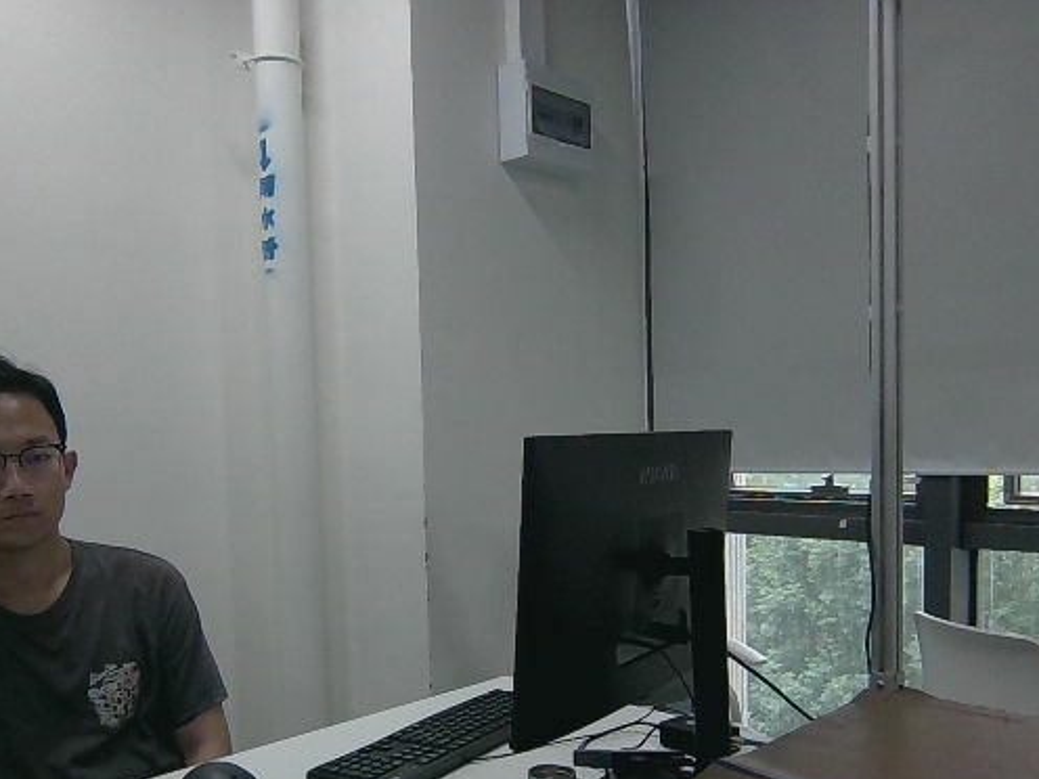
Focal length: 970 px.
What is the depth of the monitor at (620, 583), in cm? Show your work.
Actual size: about 31.6 cm
Edges: (620, 706), (622, 433)
Apparent size = sqrt((622 - 620)^2 + (706 - 433)^2) = 273 px
Depth = focal length * actual size / apparent size = 970 * 31.6 / 273 = 112.3 cm
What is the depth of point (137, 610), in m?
1.456
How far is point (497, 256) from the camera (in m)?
2.462
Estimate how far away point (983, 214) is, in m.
2.342
